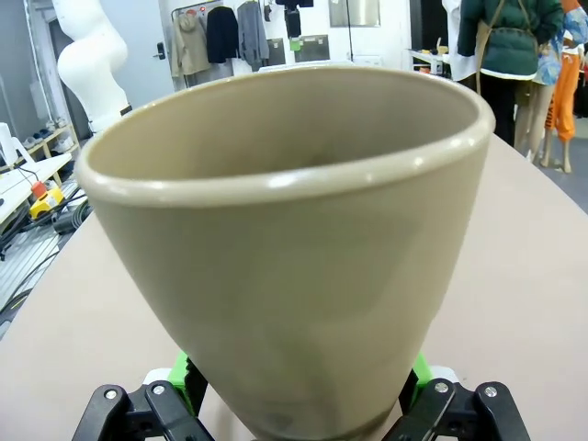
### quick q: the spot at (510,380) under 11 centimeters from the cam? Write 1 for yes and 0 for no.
0

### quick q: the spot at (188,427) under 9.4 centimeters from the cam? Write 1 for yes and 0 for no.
1

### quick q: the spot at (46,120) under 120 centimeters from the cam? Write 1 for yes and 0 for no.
0

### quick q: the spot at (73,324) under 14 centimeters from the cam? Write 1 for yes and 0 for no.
0

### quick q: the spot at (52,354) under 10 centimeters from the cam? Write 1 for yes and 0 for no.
0

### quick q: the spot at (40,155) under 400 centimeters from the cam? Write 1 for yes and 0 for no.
1

